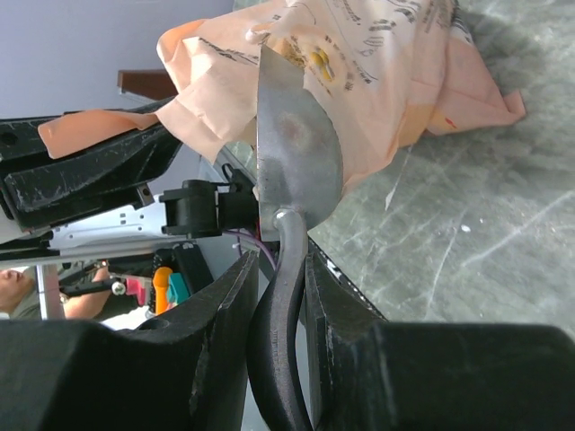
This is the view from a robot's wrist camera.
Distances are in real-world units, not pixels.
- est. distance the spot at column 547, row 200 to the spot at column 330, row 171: 18.1 cm
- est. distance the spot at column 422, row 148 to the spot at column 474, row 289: 13.3 cm
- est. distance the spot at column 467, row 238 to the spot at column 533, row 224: 5.2 cm
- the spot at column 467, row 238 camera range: 29.6 cm
